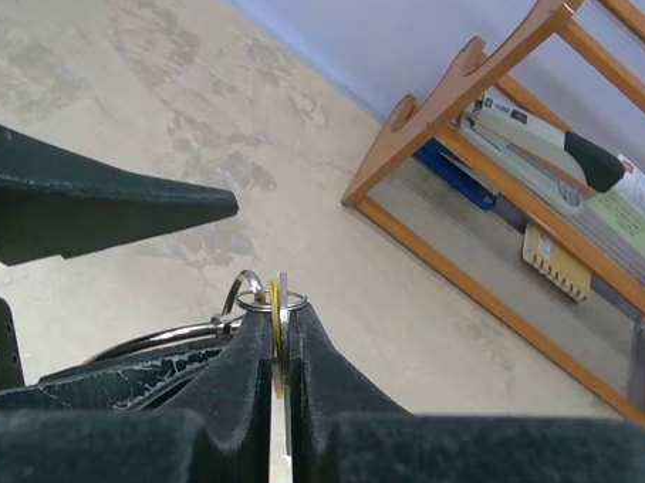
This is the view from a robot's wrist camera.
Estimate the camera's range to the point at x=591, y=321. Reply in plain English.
In camera coordinates, the point at x=591, y=321 has a depth of 74cm.

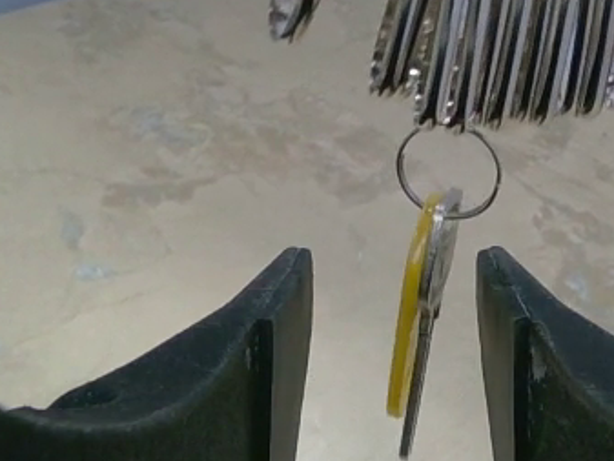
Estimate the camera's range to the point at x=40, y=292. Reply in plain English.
In camera coordinates, the point at x=40, y=292 has a depth of 43cm.

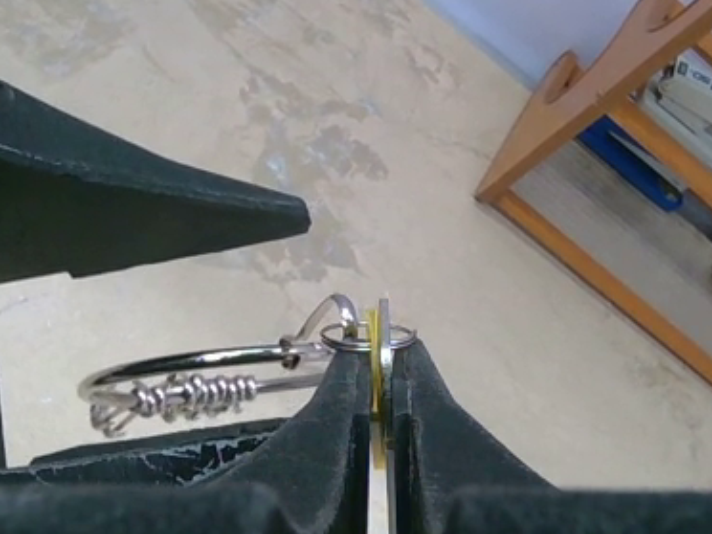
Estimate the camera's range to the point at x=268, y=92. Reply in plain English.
In camera coordinates, the point at x=268, y=92 has a depth of 57cm.

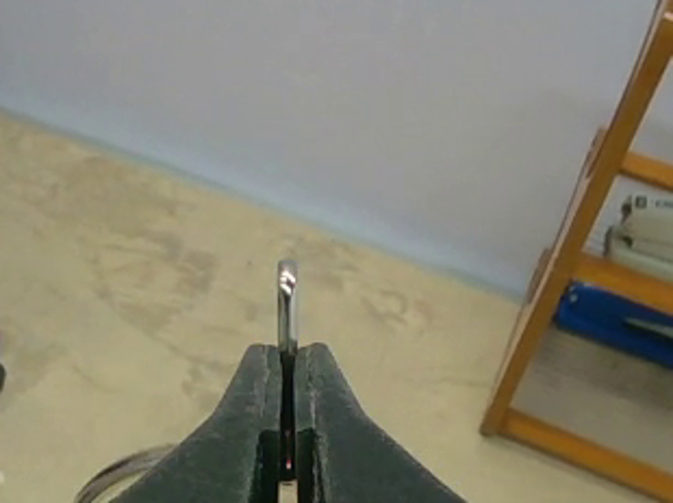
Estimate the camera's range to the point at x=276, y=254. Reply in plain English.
In camera coordinates, the point at x=276, y=254 has a depth of 69cm.

